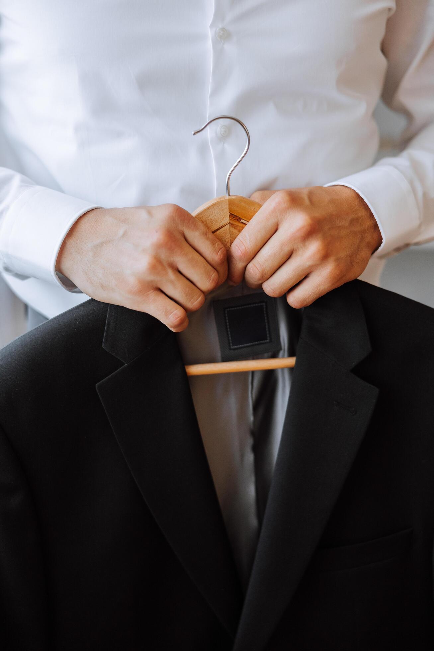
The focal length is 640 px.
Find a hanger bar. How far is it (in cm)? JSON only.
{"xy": [240, 365], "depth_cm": 63.0}
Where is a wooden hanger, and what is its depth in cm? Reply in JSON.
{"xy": [226, 232], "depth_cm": 58.4}
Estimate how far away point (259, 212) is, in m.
0.568
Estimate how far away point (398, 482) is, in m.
0.687
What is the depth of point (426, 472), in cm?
67.8
